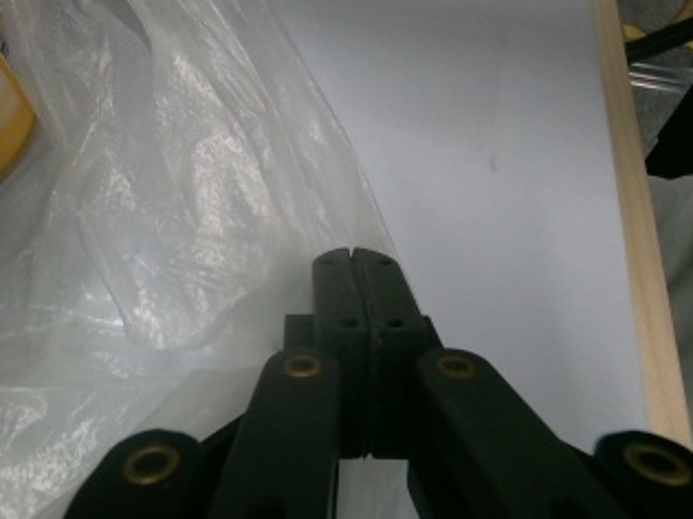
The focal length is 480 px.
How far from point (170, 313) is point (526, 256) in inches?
3.71

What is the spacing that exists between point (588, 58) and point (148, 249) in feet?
0.542

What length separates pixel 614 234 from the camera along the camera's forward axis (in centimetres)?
14.2

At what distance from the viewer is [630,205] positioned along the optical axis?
14.8cm

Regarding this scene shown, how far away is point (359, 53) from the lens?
159 mm

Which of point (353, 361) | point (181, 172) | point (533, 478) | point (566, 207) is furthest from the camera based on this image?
point (566, 207)

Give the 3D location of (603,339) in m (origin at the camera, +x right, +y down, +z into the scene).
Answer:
(0.065, 0.020, 0.126)

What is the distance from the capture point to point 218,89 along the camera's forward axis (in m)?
0.123

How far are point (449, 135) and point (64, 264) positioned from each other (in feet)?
0.373

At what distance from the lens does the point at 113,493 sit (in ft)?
0.166

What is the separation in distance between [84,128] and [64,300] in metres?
0.041

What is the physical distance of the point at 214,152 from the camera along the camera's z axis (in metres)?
0.112

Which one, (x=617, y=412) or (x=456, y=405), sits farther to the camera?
(x=617, y=412)

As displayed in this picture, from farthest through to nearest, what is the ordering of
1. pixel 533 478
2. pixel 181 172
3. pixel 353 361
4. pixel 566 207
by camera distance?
pixel 566 207, pixel 181 172, pixel 353 361, pixel 533 478

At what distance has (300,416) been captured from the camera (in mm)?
62

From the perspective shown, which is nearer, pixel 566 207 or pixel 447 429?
pixel 447 429

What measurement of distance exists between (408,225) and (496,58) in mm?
79

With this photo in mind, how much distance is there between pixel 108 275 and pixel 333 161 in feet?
0.191

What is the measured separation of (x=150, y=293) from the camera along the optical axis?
0.297ft

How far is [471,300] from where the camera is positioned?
0.125 meters

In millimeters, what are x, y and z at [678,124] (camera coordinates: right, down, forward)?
(239, -98, 364)

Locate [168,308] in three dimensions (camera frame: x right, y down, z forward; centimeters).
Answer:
(-3.5, 1.0, 9.0)

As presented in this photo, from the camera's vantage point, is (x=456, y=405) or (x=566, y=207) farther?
(x=566, y=207)
